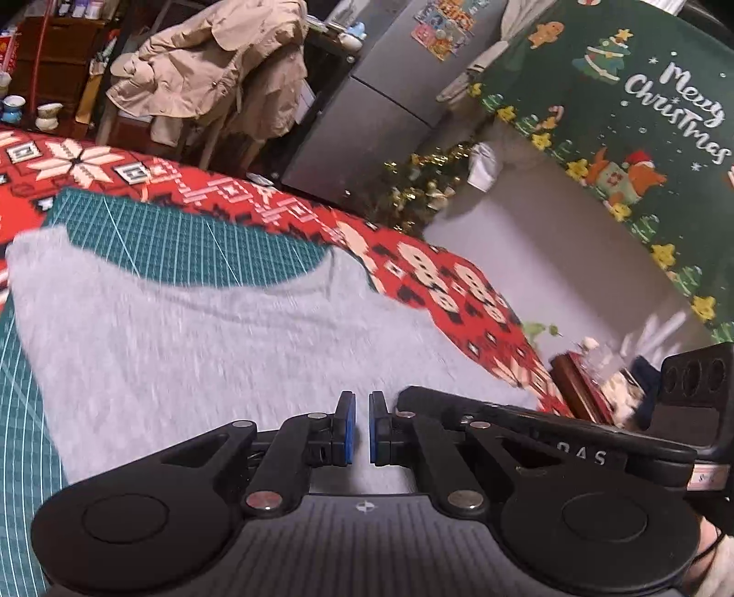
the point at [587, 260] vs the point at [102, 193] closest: the point at [102, 193]
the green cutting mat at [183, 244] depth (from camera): 22.2 cm
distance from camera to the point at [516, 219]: 116.0 cm
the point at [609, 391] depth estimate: 61.3 cm
